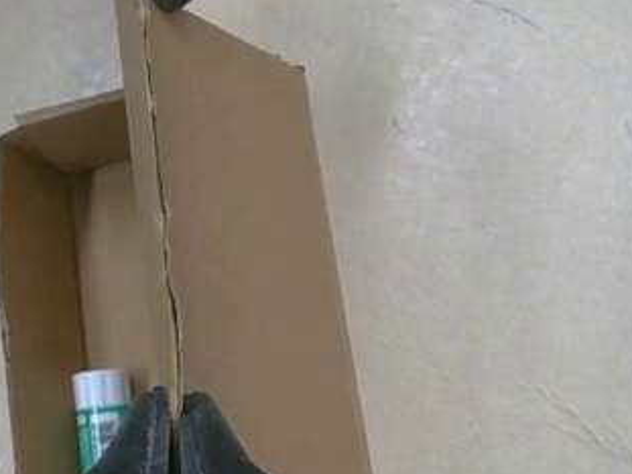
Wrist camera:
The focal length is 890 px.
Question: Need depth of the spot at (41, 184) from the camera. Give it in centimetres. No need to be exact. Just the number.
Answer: 31

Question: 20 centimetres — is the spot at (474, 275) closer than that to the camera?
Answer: no

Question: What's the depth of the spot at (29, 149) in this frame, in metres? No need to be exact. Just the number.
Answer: 0.30

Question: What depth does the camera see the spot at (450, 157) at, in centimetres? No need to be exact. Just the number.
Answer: 32

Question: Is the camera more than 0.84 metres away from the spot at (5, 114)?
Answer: no

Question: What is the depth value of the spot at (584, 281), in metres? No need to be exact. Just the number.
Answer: 0.31

